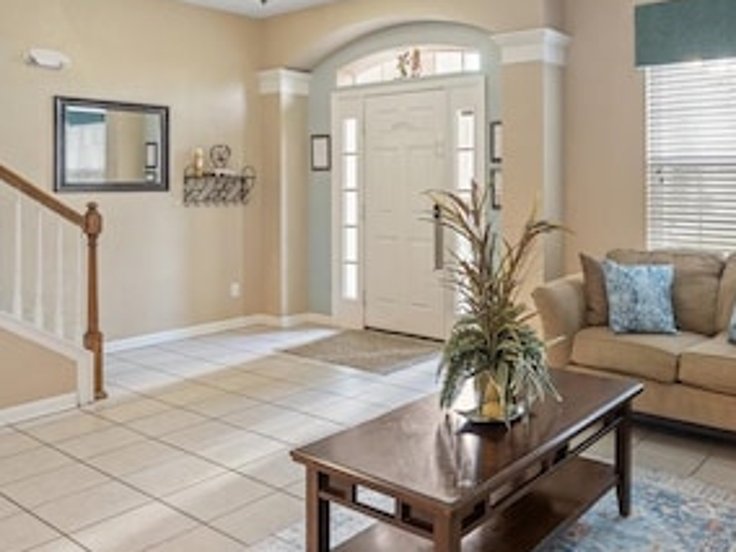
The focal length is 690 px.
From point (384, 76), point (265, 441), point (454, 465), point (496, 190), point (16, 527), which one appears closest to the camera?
point (454, 465)

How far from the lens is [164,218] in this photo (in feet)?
20.1

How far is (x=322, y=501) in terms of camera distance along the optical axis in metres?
2.18

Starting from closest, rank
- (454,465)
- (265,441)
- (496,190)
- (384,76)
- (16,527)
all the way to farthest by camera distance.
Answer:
(454,465) → (16,527) → (265,441) → (496,190) → (384,76)

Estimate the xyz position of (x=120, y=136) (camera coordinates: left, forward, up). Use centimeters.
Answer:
(188, 579, 113)

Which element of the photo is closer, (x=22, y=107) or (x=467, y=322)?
(x=467, y=322)

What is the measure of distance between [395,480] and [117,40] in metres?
4.87

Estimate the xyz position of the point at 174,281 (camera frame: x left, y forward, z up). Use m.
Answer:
(1.55, 6.25, -0.01)

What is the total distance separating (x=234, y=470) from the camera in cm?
347

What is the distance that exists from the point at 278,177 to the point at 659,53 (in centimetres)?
370

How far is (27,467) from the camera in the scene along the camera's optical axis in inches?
146

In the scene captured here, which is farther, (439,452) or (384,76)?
(384,76)

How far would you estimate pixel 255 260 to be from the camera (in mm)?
6822

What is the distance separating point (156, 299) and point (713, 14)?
4.78m

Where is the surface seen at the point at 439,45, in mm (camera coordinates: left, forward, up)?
(-593, 5435, 1881)

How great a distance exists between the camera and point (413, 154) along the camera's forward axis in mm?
5774

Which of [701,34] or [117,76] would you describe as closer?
[701,34]

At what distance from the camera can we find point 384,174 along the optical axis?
19.9 feet

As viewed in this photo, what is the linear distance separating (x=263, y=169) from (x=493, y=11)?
9.53ft

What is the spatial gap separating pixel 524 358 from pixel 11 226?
418 centimetres

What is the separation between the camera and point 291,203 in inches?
262

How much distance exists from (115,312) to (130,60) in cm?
199

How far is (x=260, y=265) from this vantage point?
270 inches
